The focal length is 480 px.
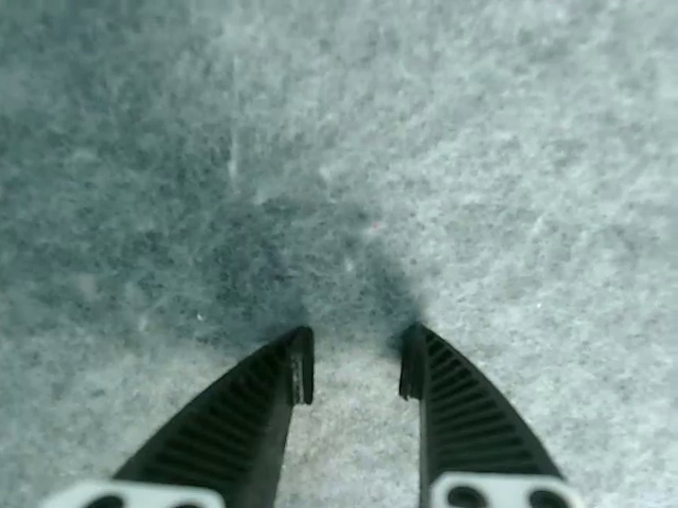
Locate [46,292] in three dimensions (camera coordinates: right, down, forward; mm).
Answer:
(-74, 9, 118)

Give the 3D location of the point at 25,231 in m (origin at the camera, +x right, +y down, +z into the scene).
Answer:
(-0.077, -0.006, 0.114)

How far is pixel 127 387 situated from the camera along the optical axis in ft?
0.402

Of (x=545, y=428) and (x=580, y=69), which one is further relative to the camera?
(x=545, y=428)

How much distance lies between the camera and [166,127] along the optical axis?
109 millimetres

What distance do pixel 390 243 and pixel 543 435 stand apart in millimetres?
66

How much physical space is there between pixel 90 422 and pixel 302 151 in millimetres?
90

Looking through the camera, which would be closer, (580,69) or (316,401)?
(580,69)

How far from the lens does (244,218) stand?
113mm

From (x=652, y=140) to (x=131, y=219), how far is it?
0.397 ft

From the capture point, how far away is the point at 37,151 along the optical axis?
4.34 inches

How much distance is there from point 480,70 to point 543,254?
45mm

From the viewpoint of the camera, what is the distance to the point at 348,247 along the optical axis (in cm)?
11.4

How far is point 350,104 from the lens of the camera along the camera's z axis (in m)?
0.107

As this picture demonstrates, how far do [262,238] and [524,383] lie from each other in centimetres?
7.6

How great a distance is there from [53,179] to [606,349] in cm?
14.0

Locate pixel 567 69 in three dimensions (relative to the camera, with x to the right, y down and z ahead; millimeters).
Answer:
(48, -41, 104)

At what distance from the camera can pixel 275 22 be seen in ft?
0.338

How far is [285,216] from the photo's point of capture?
113mm

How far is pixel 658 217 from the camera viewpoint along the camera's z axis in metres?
0.112
